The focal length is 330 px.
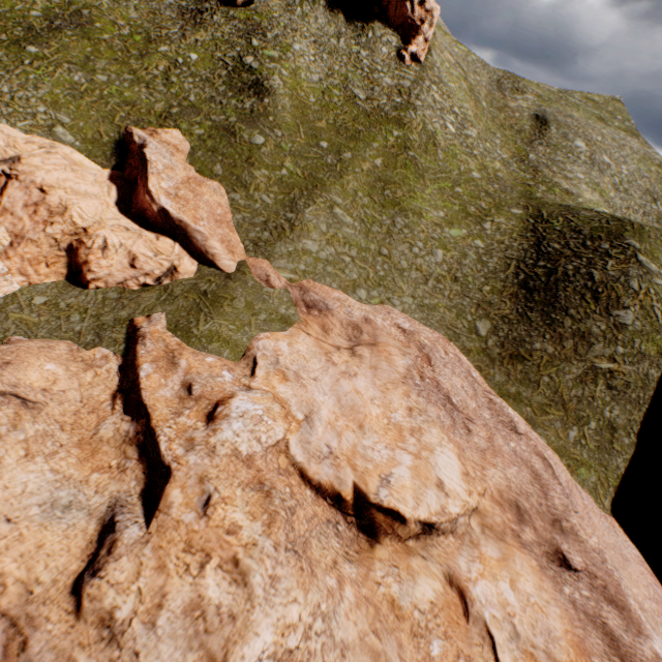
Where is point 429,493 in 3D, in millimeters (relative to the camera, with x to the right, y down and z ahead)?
(5083, 8383, 17031)

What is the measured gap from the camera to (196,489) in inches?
536

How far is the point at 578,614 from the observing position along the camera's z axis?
15.5 meters

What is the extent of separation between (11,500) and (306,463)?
11522mm

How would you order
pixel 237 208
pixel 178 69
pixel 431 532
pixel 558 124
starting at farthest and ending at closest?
pixel 558 124 → pixel 178 69 → pixel 237 208 → pixel 431 532

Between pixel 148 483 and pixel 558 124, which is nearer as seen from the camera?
pixel 148 483

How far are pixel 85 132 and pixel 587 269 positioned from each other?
4481 cm

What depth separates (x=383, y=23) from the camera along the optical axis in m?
43.7

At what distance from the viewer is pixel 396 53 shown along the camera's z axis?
1704 inches

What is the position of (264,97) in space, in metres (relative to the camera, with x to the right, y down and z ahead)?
(-6.88, -24.05, 34.12)

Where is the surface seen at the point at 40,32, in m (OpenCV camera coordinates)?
(-29.28, -30.12, 33.41)

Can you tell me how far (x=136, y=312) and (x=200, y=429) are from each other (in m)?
10.7

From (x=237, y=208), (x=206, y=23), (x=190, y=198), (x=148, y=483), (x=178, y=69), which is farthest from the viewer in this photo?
(x=206, y=23)

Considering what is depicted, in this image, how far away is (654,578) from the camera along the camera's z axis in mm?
20156

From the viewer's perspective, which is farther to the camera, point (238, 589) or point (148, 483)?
point (148, 483)

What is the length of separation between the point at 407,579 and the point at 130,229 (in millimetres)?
27473

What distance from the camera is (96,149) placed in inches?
1139

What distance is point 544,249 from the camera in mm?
29656

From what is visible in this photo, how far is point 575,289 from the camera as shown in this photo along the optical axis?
27.2m

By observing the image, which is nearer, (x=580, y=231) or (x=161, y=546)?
(x=161, y=546)

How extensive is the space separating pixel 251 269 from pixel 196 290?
164 inches

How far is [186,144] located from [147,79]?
10.5 metres

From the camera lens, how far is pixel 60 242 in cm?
2195
